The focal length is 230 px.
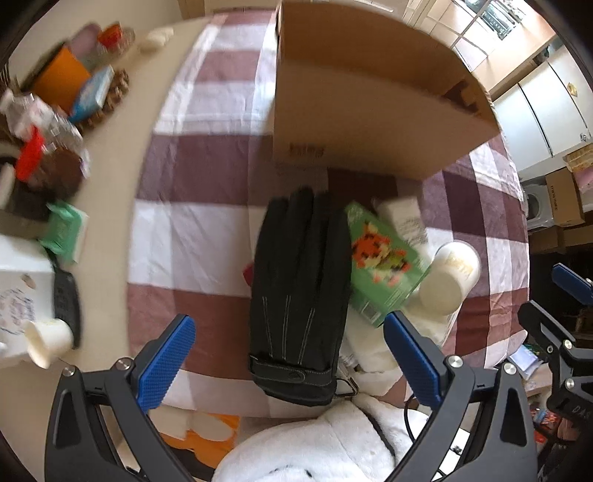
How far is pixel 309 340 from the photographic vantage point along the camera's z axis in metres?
0.178

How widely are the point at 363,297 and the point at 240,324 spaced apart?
0.156 m

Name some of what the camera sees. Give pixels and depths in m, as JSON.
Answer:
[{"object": "black glove", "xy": [299, 297], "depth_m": 0.183}, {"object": "pale table", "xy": [108, 207], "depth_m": 0.262}]

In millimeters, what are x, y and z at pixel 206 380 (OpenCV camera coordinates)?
(-116, 176, 255)

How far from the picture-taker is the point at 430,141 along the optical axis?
20.8 cm

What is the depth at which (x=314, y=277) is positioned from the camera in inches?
7.30

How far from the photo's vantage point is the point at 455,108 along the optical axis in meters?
0.145

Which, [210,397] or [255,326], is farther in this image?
[210,397]

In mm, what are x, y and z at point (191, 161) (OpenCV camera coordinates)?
(-140, -122, 279)

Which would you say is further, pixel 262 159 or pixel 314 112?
pixel 262 159

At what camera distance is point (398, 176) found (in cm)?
29.8

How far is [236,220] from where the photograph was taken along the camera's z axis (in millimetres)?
279

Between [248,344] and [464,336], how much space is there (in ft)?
1.149

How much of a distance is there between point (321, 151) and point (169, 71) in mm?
350

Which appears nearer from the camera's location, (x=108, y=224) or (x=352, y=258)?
(x=352, y=258)

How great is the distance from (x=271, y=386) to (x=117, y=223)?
29.8cm

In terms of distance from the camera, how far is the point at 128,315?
0.829 feet

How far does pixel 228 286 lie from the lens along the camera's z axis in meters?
0.272
